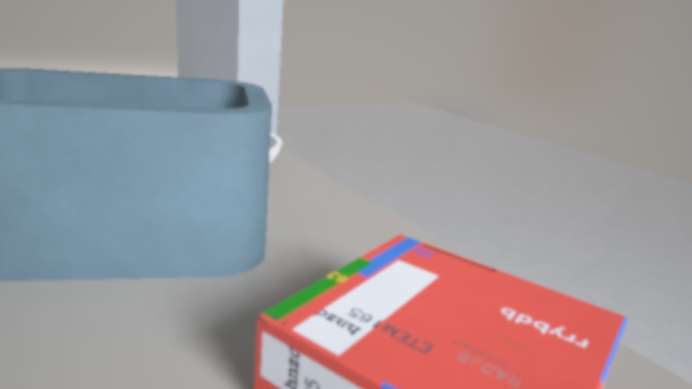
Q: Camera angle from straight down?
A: 70°
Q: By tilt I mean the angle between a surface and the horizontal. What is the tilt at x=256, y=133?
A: 90°
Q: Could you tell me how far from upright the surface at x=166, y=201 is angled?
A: 0°
